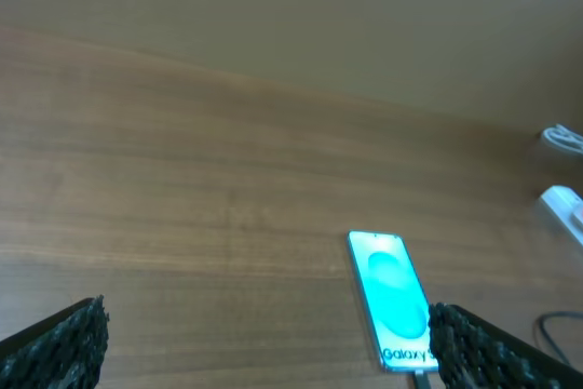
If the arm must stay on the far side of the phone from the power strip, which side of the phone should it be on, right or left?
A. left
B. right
A
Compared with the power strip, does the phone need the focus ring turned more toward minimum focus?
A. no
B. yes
B
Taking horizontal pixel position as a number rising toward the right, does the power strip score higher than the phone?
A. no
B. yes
B
